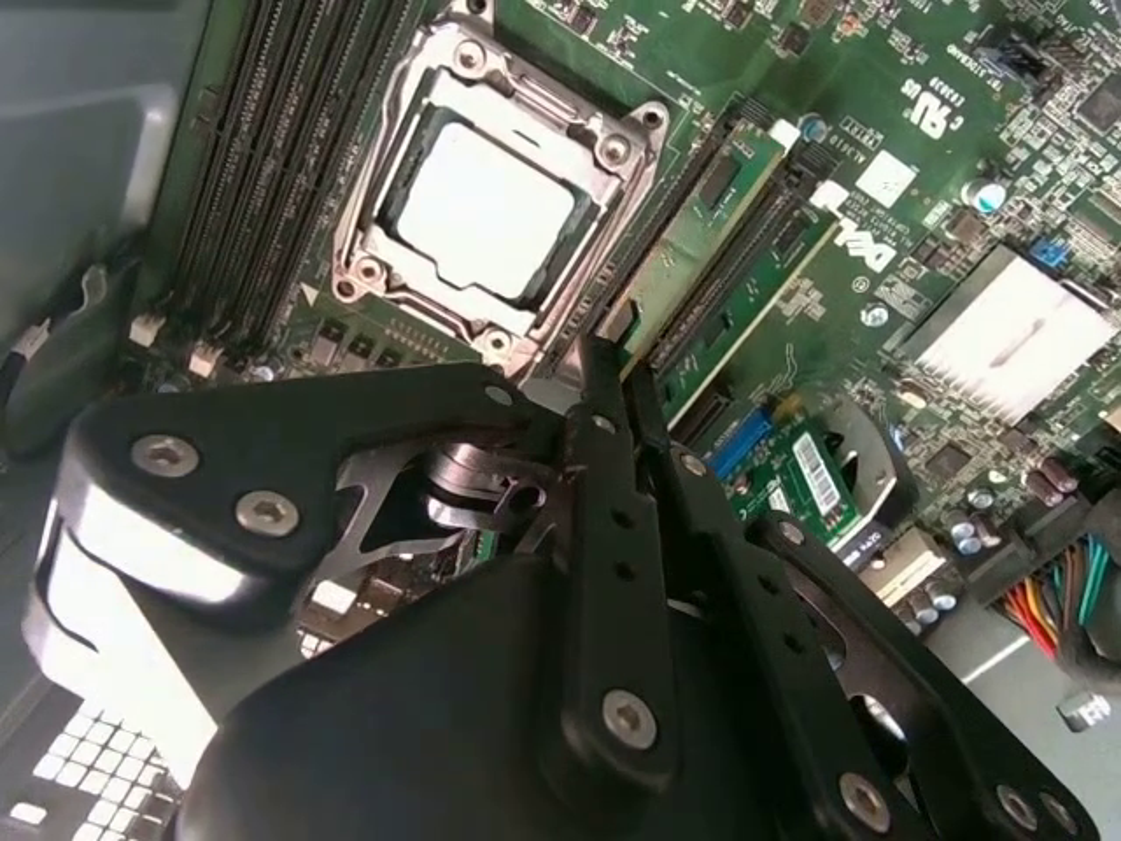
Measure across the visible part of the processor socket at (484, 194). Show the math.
Real span ≈ 8.2 cm
Edge pixels: (414, 314), (553, 79)
Span in the image = √((553 − 414)² + (314 − 79)²) = 273 px
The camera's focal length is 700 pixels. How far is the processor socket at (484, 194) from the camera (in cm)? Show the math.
Depth = focal length × real span ÷ span in the image = 700 × 8.2 ÷ 273 = 21.0 cm
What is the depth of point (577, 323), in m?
0.227
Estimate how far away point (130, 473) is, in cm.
7.0
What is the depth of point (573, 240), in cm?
21.0
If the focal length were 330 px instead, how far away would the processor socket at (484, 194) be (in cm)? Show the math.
Depth = focal length × real span ÷ span in the image = 330 × 8.2 ÷ 273 = 9.9 cm
